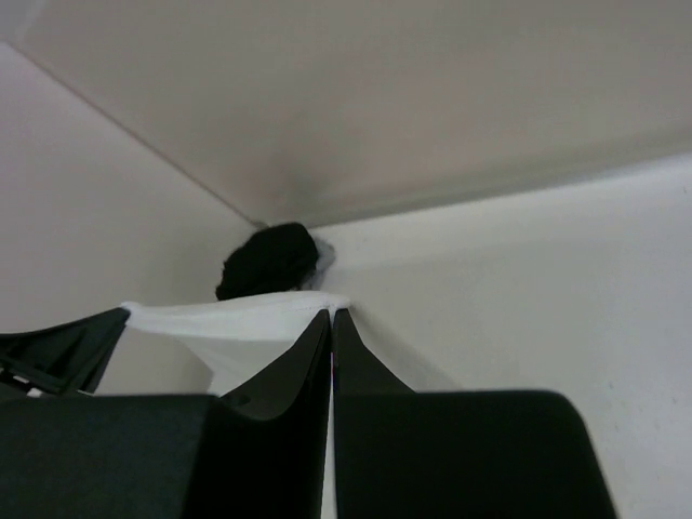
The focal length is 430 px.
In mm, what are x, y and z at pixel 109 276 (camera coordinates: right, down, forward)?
(-434, 23, 770)

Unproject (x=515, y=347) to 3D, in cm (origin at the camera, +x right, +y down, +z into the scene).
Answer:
(20.7, 10.4, 52.3)

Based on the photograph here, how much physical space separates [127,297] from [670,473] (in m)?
0.829

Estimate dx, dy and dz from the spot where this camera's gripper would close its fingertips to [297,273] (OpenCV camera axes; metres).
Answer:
(-0.085, -0.002, 0.617)

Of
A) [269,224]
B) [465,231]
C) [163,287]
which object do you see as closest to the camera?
[465,231]

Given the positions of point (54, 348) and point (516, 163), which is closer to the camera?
point (54, 348)

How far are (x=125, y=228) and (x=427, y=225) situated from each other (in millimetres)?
559

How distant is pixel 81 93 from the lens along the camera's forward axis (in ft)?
2.392

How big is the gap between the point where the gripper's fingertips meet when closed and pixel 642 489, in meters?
0.414

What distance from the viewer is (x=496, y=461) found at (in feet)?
0.099

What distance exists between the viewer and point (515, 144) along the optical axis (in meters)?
0.572

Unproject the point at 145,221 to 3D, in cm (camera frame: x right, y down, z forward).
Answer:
(-39.6, -8.3, 82.7)

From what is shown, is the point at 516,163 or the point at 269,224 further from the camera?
the point at 269,224

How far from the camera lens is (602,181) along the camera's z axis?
0.560 m

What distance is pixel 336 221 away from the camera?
861 mm

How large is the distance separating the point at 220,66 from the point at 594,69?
1.520 feet

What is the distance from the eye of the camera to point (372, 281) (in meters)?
0.721

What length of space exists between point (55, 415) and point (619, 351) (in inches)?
20.93

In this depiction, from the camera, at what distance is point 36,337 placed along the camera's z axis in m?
0.368

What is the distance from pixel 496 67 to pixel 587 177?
0.215m

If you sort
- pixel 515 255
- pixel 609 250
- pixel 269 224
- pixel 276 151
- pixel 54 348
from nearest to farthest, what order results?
pixel 54 348 → pixel 609 250 → pixel 515 255 → pixel 276 151 → pixel 269 224

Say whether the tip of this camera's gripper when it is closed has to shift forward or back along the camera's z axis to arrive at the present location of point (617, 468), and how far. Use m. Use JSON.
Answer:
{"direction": "forward", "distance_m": 0.258}

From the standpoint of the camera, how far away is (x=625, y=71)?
440mm

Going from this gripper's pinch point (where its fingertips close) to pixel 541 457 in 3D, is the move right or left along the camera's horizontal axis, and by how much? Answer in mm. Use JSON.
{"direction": "right", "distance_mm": 19}

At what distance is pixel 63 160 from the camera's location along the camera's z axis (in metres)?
0.720

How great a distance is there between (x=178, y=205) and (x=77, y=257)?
224 mm

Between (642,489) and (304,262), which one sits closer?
(642,489)
